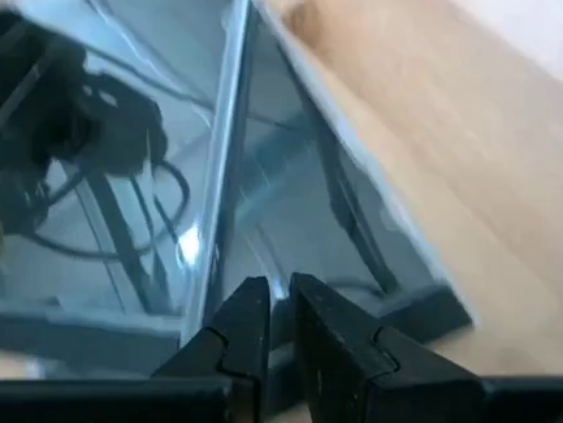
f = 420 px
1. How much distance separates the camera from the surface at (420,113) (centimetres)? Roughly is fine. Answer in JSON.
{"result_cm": 14}
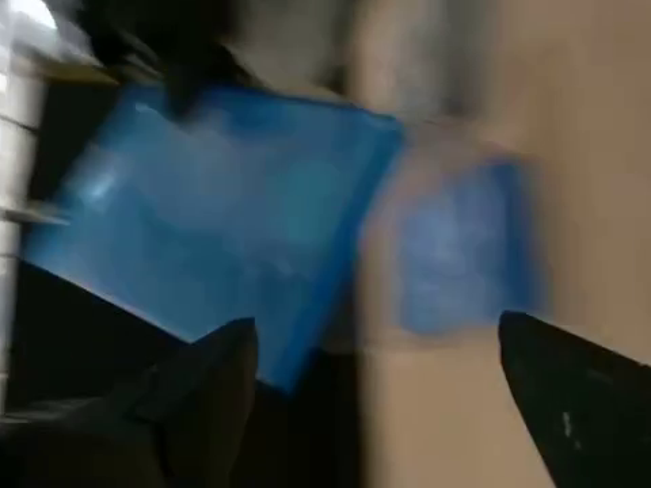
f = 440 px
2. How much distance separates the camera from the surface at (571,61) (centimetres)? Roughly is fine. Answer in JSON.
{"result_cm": 34}
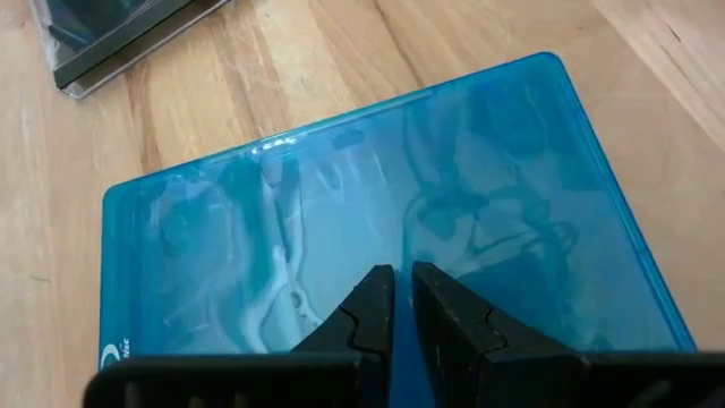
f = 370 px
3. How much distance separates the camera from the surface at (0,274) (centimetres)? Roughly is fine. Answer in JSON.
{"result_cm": 16}
